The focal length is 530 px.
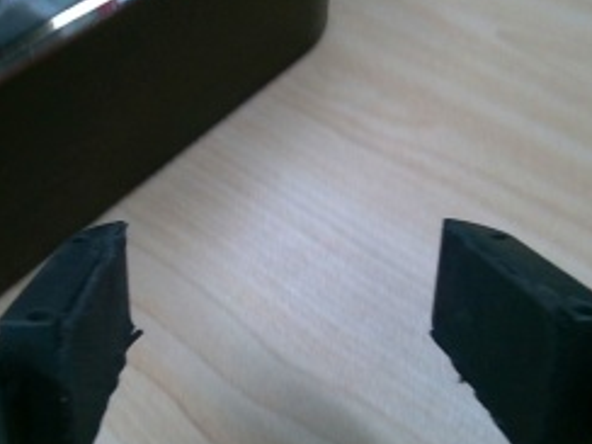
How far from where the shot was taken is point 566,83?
204mm

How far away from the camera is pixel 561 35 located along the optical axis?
8.66 inches

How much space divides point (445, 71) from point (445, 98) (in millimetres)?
15

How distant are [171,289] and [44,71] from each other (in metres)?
0.070

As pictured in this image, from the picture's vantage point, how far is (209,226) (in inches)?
6.57

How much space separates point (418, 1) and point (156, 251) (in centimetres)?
15.9

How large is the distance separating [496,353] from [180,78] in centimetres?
11.9

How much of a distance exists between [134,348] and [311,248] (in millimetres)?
60

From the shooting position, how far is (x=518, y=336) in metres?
0.078

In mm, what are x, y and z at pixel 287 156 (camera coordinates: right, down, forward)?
(-3, -23, 183)

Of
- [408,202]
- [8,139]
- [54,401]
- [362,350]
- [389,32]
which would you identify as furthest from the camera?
[389,32]

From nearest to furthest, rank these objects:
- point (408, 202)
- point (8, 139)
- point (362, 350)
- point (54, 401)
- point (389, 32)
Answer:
point (54, 401), point (8, 139), point (362, 350), point (408, 202), point (389, 32)

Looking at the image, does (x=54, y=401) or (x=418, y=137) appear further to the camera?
(x=418, y=137)

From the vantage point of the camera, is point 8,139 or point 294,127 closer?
point 8,139

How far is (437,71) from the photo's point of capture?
8.18 inches

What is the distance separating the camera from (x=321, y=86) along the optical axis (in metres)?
0.203

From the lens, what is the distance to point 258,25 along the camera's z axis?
175 millimetres

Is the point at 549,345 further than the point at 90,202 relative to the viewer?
No

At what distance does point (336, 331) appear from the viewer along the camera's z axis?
14.8 cm

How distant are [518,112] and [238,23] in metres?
0.103

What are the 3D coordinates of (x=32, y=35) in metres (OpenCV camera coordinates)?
(-0.064, -0.045, 0.121)

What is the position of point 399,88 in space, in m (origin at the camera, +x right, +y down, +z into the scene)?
(0.038, -0.050, 0.203)

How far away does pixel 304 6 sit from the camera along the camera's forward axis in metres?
0.191
